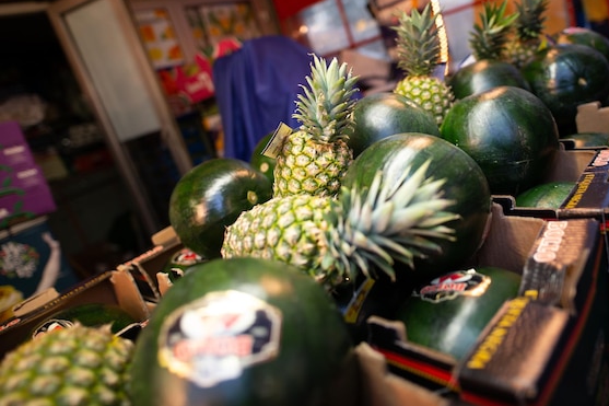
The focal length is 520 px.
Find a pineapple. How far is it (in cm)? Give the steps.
Position in the image: (347, 229)
Endpoints: (224, 244), (456, 216)
Size in the image = sqrt((456 - 224)^2 + (244 - 216)^2) = 234 px
Physical size: about 28.6 cm
Depth = focal length * physical size / size in the image = 520 * 28.6 / 234 = 63.6 cm
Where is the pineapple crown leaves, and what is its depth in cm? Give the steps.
Position in the image: (387, 224)
Endpoints: (320, 259), (443, 197)
Size in the image = sqrt((443 - 320)^2 + (259 - 197)^2) = 138 px
Physical size: about 16.2 cm
Depth = focal length * physical size / size in the image = 520 * 16.2 / 138 = 61.0 cm
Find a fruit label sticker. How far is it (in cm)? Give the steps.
Position in the image: (219, 337)
Endpoints: (157, 355), (281, 319)
Size in the image = sqrt((281 - 157)^2 + (355 - 319)^2) = 129 px
Physical size: about 11.9 cm
Depth = focal length * physical size / size in the image = 520 * 11.9 / 129 = 48.0 cm
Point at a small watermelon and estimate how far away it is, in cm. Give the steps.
Position in the image: (456, 308)
Endpoints: (407, 335), (519, 275)
Size in the image = sqrt((519 - 407)^2 + (335 - 275)^2) = 127 px
Physical size: about 15.3 cm
Depth = focal length * physical size / size in the image = 520 * 15.3 / 127 = 62.6 cm
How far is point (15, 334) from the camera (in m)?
0.92
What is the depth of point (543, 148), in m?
0.91
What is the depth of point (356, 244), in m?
0.60
